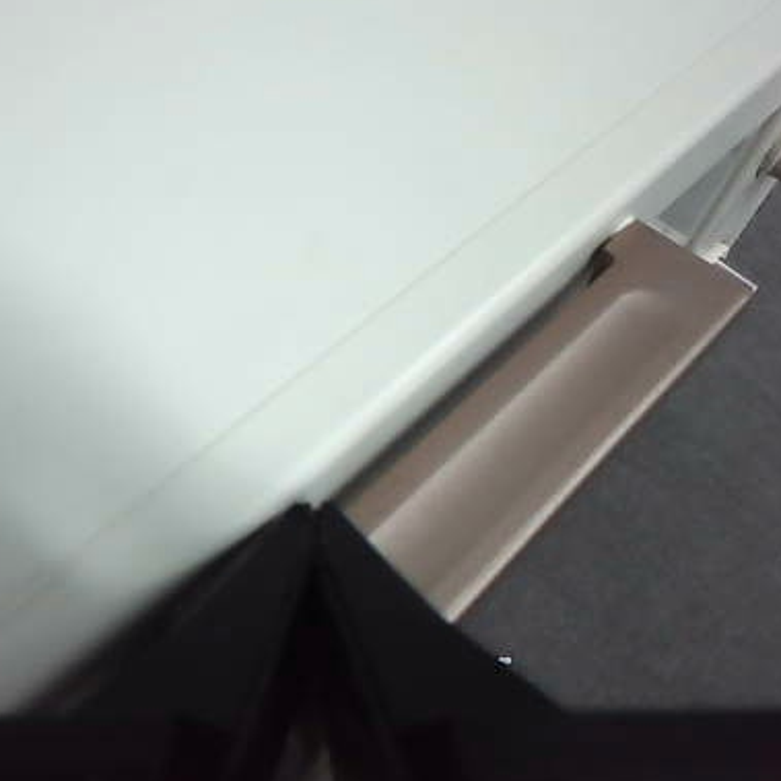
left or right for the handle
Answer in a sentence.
With the gripper as reference, the handle sits to the right.

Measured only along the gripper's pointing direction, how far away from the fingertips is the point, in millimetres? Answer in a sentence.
The fingertips would come level with the point after a forward move of 5 millimetres.

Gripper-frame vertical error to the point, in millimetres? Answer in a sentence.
In the eye-in-hand camera, the up/down gap between the gripper's aim and the point is 6 millimetres up.

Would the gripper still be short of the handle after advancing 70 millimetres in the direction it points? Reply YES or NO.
NO

